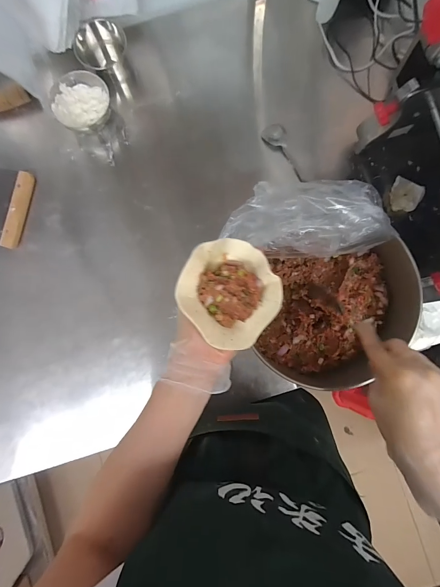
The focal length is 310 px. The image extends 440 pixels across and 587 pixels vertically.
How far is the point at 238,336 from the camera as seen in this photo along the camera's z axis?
35.2 centimetres

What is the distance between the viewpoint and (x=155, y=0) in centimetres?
63.3

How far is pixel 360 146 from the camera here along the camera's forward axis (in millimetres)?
568

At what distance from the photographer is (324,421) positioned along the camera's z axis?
72.9cm

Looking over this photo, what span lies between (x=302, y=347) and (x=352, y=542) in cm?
26.1

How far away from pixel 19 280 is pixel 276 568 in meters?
0.61

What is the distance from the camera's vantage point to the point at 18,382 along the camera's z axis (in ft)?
2.00

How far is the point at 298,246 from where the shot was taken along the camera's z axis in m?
0.38

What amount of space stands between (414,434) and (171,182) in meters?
0.56

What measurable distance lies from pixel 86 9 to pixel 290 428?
0.81 metres

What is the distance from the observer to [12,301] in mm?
606

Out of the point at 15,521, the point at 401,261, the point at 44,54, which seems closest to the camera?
the point at 401,261

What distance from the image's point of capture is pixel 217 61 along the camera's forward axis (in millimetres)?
770

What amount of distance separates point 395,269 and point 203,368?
12.49 inches

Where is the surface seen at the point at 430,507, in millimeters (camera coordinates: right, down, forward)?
(189, 192, 278)

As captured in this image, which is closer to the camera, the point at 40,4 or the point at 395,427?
the point at 395,427

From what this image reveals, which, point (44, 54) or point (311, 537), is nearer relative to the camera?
point (311, 537)

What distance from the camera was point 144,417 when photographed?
0.34 meters

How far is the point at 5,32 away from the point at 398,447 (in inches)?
31.21

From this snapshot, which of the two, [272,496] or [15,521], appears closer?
[272,496]

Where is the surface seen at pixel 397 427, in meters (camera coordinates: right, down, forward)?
(0.167, 0.126, 0.293)

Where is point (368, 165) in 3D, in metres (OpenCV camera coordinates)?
(0.299, -0.256, 0.623)

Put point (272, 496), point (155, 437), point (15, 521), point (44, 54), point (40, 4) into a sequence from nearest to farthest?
1. point (272, 496)
2. point (155, 437)
3. point (40, 4)
4. point (44, 54)
5. point (15, 521)
